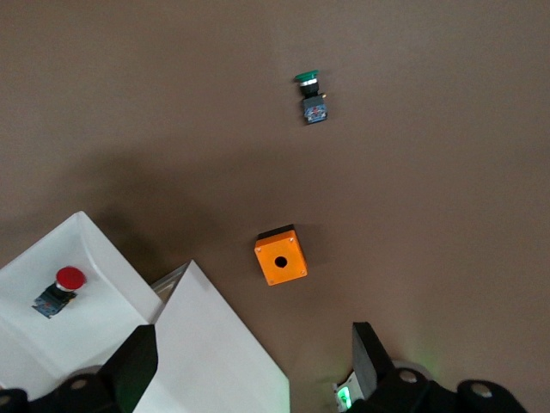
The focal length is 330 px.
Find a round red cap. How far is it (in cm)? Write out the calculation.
Position in the image: (71, 279)
Opposite edges: (70, 267), (70, 289)
Size in pixels = 289 - 267 = 22 px
Actual size ≈ 3.3 cm
Distance from the camera = focal length * actual size / size in pixels = 330 * 3.3 / 22 = 49.5 cm
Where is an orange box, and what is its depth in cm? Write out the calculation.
Position in the image: (278, 249)
Opposite edges: (259, 262), (301, 249)
Size in pixels = sqrt((301 - 259)^2 + (262 - 249)^2) = 44 px
Actual size ≈ 7.7 cm
Distance from the camera = focal length * actual size / size in pixels = 330 * 7.7 / 44 = 57.8 cm
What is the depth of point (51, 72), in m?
0.566
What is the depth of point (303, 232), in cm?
62.8
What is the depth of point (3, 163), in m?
0.624
